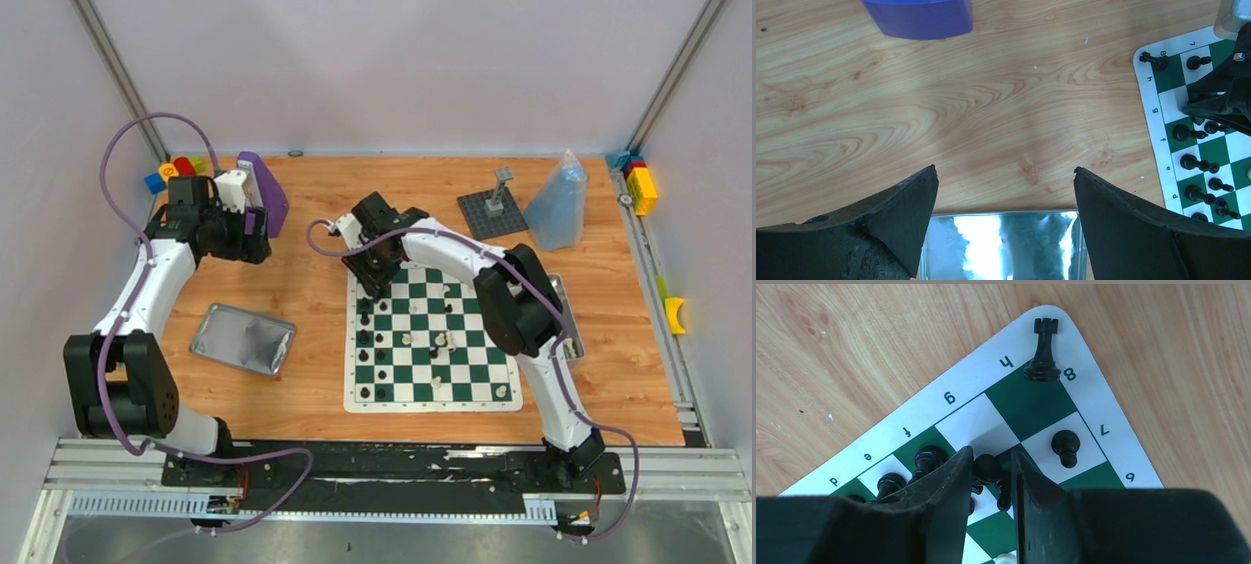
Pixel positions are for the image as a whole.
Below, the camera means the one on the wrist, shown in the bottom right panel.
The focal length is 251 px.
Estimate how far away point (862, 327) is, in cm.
13.1
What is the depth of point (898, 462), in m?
0.163
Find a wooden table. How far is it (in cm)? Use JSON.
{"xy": [844, 354], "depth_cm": 13.8}
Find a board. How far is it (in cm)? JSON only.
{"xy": [1094, 400], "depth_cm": 13.2}
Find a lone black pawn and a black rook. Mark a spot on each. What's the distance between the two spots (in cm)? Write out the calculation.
Lone black pawn: at (1065, 444), depth ≈ 13.4 cm
Black rook: at (1042, 349), depth ≈ 11.6 cm
Gap across the image ≈ 4.8 cm
Depth gap = 13.4 - 11.6 = 1.8 cm
Straight-line distance = √(gap across the image² + depth gap²) = √(4.8² + 1.8²) = 5.1 cm
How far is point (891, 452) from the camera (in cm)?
16.0
